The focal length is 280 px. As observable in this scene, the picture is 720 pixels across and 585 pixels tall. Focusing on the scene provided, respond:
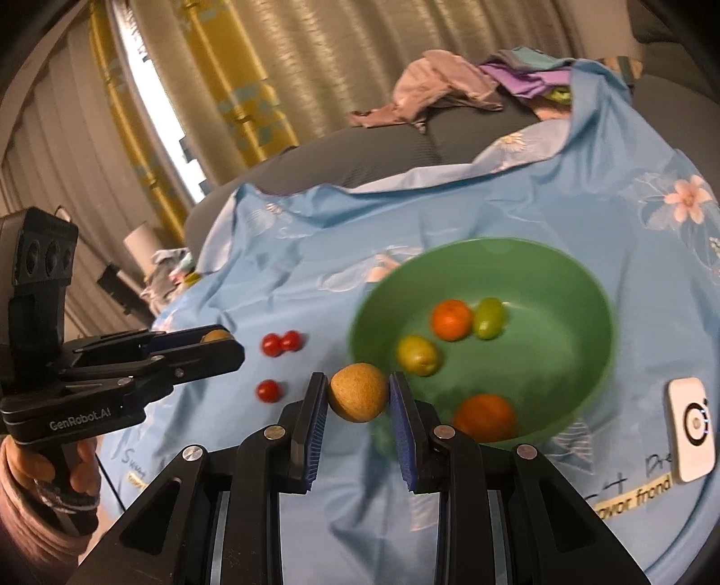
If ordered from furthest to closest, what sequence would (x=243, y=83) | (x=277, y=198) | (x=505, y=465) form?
(x=243, y=83)
(x=277, y=198)
(x=505, y=465)

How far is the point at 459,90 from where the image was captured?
1.409 feet

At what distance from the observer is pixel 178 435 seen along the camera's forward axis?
28.2 cm

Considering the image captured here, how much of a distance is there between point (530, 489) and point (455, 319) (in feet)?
0.686

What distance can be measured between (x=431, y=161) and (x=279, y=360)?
52.0 centimetres

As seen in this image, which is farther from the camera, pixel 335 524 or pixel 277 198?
pixel 277 198

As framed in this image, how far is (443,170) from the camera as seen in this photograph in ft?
1.659

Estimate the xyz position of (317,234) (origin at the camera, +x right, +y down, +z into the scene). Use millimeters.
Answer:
(-94, -168, 610)

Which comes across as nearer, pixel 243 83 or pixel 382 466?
pixel 382 466

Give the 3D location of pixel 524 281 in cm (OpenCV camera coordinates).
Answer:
(16.1, -2.7, 23.4)

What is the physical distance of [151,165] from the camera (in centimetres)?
88.4

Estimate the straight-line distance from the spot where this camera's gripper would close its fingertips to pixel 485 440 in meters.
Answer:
0.097

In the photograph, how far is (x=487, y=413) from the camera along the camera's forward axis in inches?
6.35

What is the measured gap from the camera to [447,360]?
0.812 feet

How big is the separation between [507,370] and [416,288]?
11.8 centimetres

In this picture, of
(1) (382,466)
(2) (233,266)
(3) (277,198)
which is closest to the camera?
(1) (382,466)

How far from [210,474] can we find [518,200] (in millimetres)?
513

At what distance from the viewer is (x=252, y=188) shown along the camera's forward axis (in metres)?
0.606

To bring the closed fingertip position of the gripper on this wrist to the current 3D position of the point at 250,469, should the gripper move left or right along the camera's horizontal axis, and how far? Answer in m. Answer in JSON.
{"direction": "left", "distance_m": 0.030}

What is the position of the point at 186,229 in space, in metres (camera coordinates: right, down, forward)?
(-0.546, -0.253, 0.735)

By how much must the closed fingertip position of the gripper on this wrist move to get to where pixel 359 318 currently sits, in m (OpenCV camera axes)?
(-0.001, -0.028, 0.101)

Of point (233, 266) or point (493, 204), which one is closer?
point (493, 204)

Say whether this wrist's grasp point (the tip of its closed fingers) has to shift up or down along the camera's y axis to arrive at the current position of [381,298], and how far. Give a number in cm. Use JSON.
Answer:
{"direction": "up", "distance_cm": 4.6}

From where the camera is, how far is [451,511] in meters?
0.047

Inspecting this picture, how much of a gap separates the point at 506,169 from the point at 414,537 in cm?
60.4

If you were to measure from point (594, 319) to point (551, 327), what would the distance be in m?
0.061

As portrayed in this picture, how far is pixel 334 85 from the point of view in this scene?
78.7 cm
